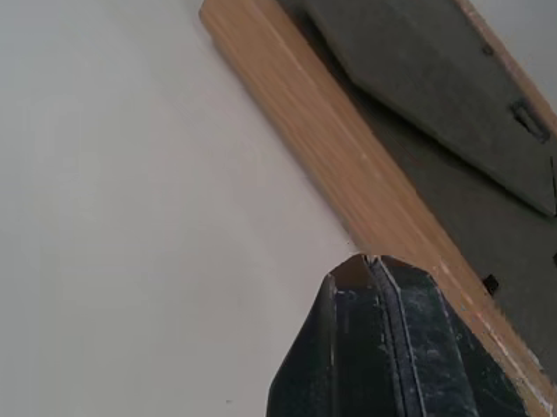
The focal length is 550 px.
For the hinged stand near column 419, row 71 versus point column 152, row 378, closer to the camera is point column 152, row 378.
From where the picture was taken, point column 232, row 137 is about 165 mm away.
From the lens, point column 390, row 188 is about 156 mm away.
Between point column 369, row 353 and point column 457, row 286, the one more in the foreground is point column 369, row 353.
Seen from the camera, point column 300, row 347 lies at a depth of 72 mm.
